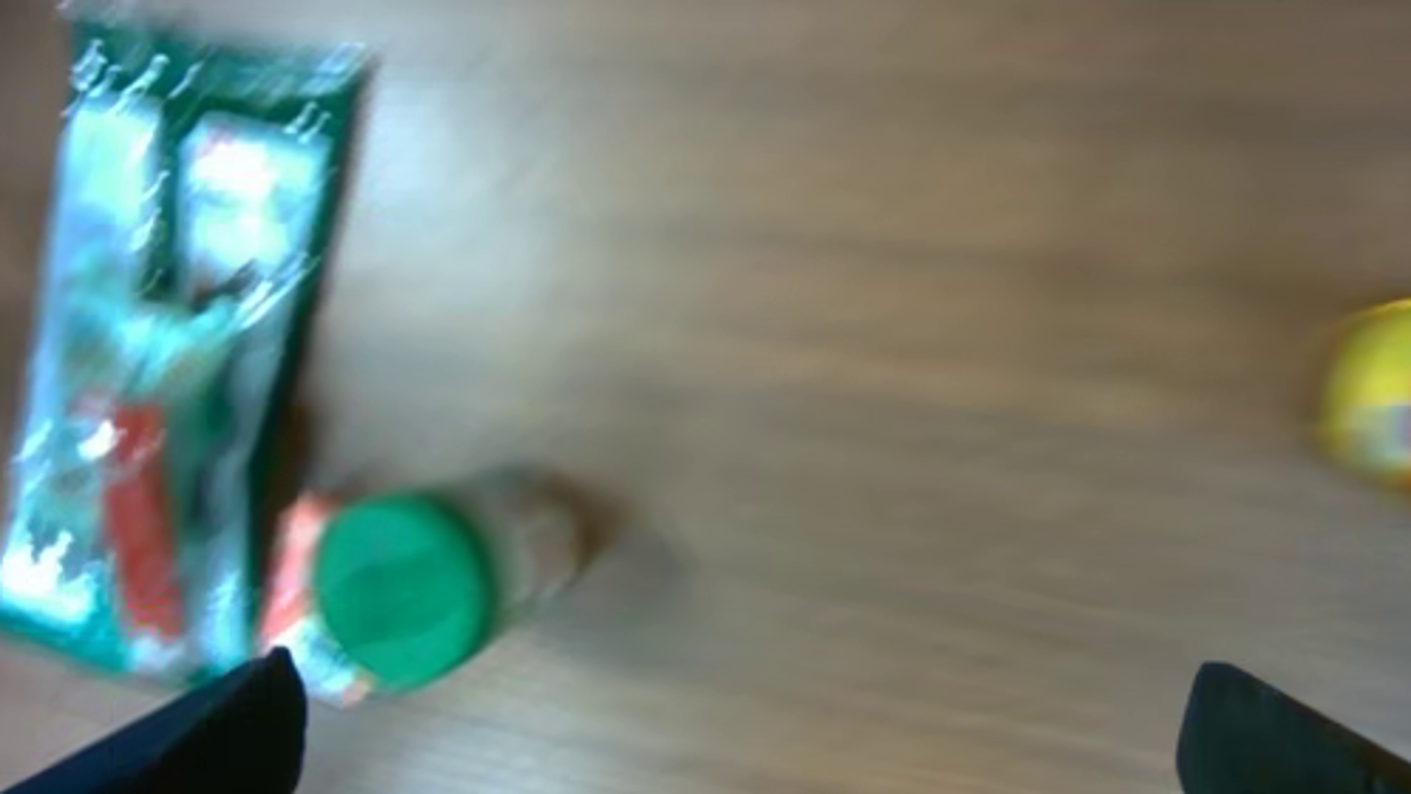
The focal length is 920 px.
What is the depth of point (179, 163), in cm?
39.6
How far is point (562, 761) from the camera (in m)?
0.385
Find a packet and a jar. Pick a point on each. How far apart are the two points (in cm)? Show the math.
Packet: pixel (205, 134), depth ≈ 39.3 cm
Jar: pixel (415, 571), depth ≈ 29.8 cm
Difference across the image ≈ 20.9 cm
Depth difference = 39.3 − 29.8 = 9.5 cm
Distance = √(difference across the image² + depth difference²) = √(20.9² + 9.5²) = 23.0 cm
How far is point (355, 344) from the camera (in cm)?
39.7
